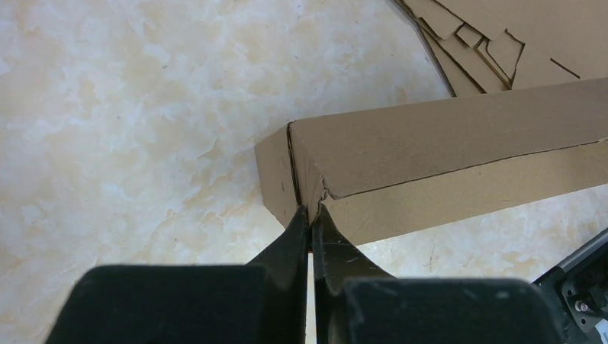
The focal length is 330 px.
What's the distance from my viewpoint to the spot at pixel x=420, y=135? Close to 16.2 cm.
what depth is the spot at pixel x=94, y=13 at Around 30.6 cm.
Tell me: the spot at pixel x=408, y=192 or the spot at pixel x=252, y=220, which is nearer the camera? The spot at pixel x=408, y=192 is closest.
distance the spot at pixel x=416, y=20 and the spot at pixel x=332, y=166 My estimate is 30.8 cm.
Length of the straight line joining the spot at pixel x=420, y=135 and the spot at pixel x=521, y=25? ~34.8 cm
